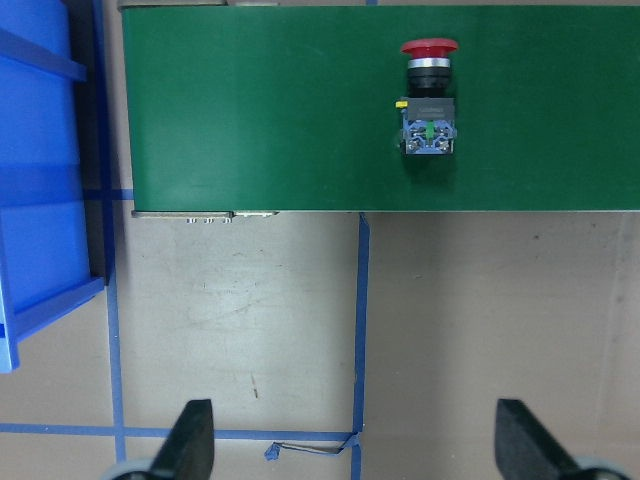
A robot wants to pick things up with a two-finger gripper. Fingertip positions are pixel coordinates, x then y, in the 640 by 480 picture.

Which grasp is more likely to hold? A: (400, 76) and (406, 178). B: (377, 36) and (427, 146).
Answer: A

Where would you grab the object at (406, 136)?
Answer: [[384, 128], [465, 127]]

